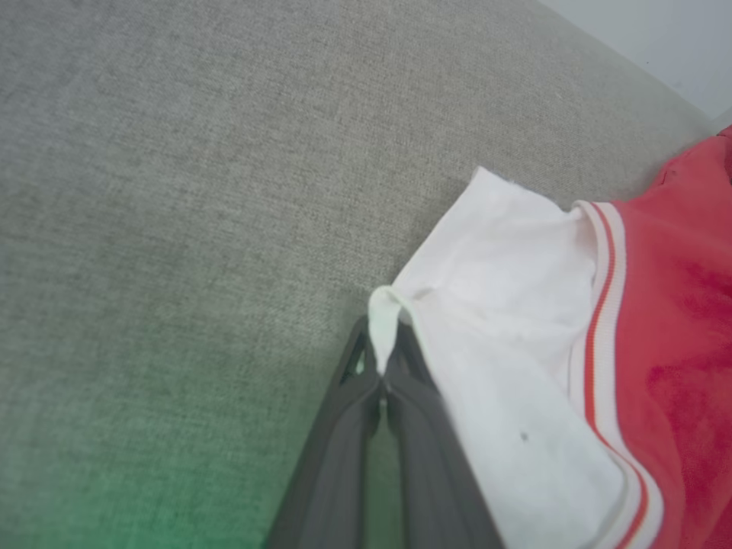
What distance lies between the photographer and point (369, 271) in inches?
4.43

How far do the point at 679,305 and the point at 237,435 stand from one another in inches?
6.75

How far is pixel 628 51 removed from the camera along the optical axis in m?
0.483

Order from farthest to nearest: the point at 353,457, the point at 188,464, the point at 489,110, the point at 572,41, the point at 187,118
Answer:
the point at 572,41 → the point at 489,110 → the point at 187,118 → the point at 188,464 → the point at 353,457

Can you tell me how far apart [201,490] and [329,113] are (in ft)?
0.385

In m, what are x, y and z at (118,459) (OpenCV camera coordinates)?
(-0.054, 0.040, 0.081)

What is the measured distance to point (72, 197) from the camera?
9.5cm

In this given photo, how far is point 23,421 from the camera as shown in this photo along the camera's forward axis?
78mm

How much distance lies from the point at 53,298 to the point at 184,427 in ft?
0.139

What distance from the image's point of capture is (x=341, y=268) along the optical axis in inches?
4.33

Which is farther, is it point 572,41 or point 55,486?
point 572,41

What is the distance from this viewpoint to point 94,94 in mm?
107

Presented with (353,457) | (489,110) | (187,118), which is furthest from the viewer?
(489,110)

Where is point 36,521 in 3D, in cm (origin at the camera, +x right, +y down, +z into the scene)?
(-6.8, 5.1, 7.3)

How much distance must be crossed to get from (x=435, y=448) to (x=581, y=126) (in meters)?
0.187

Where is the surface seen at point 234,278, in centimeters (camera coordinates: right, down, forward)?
(-3.5, 0.1, 10.0)

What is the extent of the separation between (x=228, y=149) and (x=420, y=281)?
0.069 m

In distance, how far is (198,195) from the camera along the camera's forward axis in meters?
0.105

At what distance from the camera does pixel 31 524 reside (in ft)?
0.239

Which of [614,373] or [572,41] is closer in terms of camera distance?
[614,373]

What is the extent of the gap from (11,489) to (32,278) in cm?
4.5

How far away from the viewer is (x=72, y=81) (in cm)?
10.7

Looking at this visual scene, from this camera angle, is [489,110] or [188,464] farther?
[489,110]
